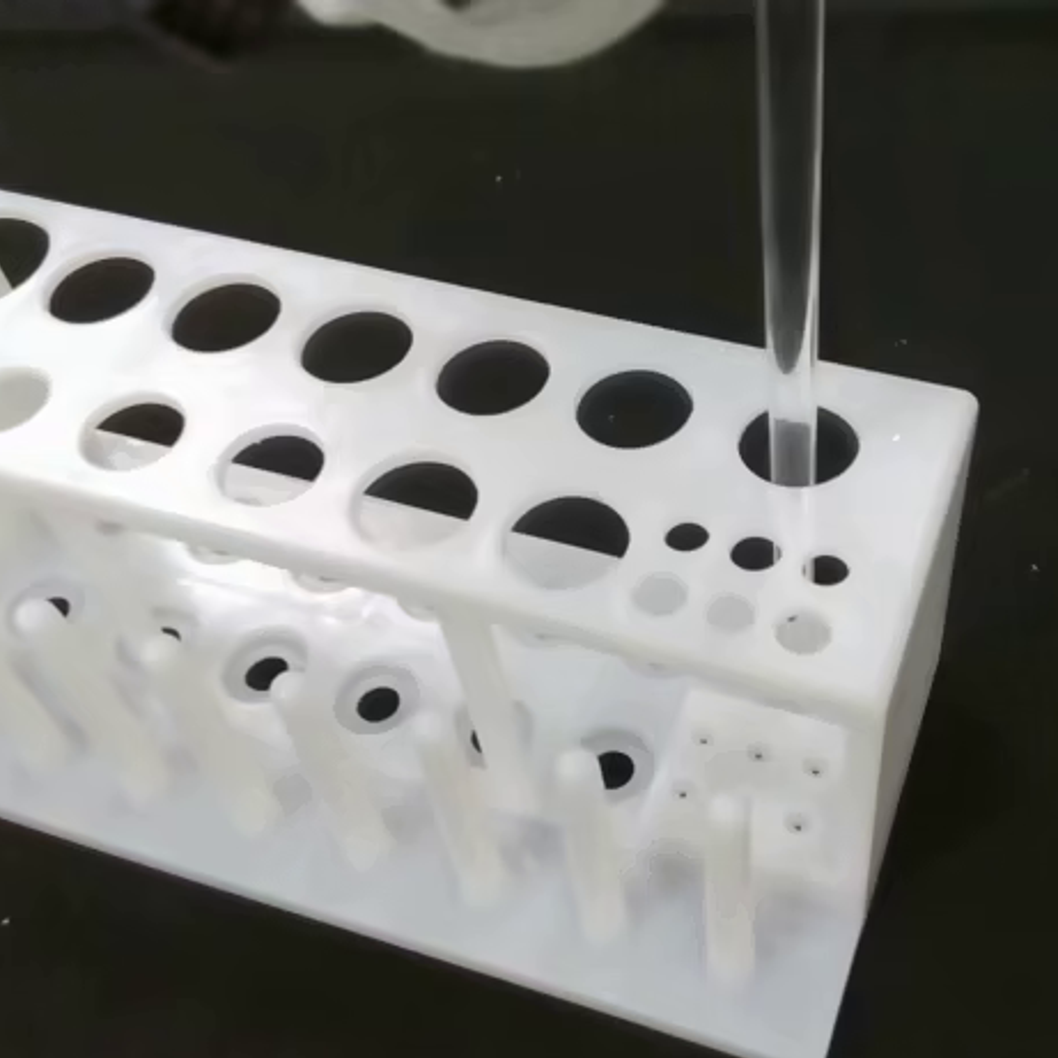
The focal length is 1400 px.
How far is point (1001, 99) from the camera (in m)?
0.45
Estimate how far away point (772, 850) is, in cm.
28.3
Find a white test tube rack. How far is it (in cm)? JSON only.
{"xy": [448, 574], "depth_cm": 23.2}
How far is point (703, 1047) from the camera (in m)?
0.27
